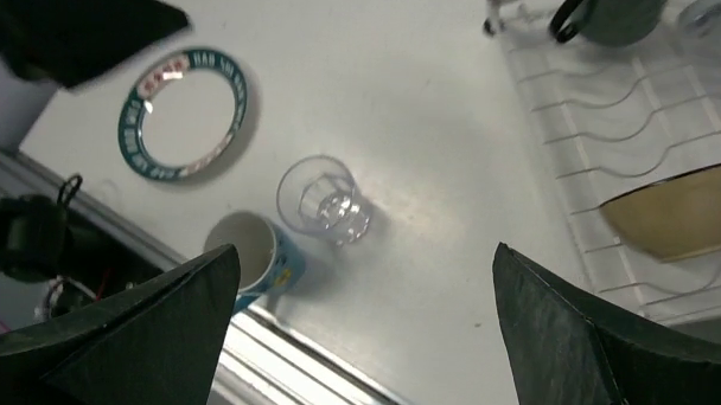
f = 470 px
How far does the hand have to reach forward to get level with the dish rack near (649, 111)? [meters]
around 0.276 meters
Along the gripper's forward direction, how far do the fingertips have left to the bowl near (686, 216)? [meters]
around 0.129 meters
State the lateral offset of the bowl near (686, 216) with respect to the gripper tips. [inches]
9.0 inches to the right
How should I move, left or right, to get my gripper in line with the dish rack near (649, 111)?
right
